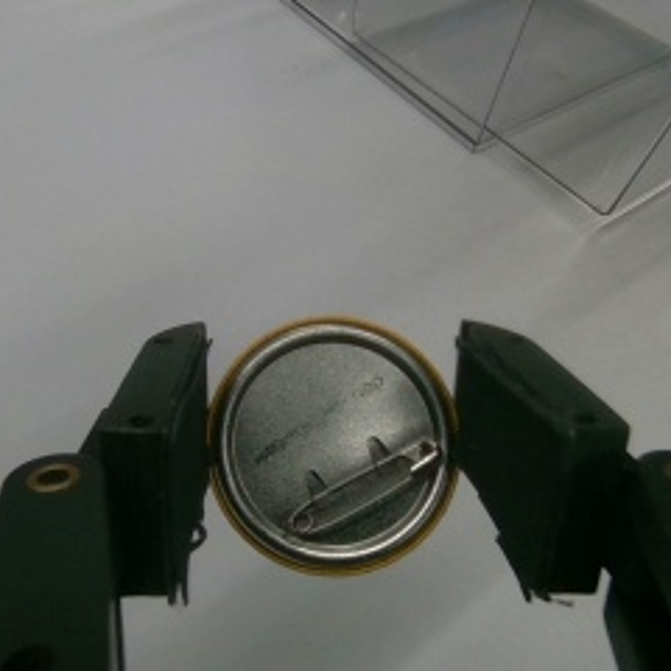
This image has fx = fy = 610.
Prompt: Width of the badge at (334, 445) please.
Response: I'd estimate 1.5 inches.

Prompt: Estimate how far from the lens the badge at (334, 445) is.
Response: The depth is 4.0 inches.

